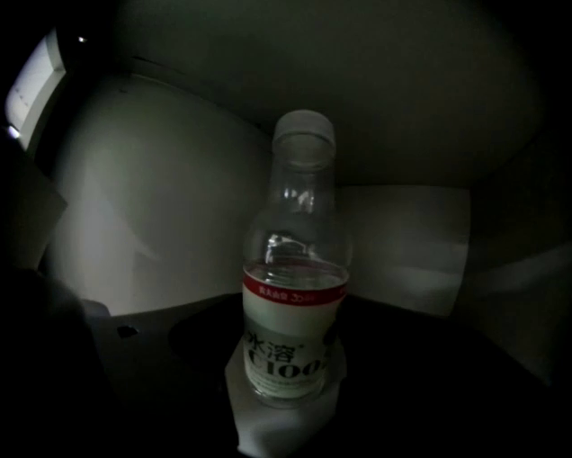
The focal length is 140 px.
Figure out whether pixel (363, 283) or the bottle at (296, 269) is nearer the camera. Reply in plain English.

the bottle at (296, 269)

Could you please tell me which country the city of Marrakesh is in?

Marrakesh is in Morocco.

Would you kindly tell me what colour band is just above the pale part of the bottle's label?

A red band

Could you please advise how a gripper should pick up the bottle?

Grip it gently around the body and keep it upright, so the plastic isn't crushed.

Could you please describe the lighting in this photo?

Very dim, with dark edges

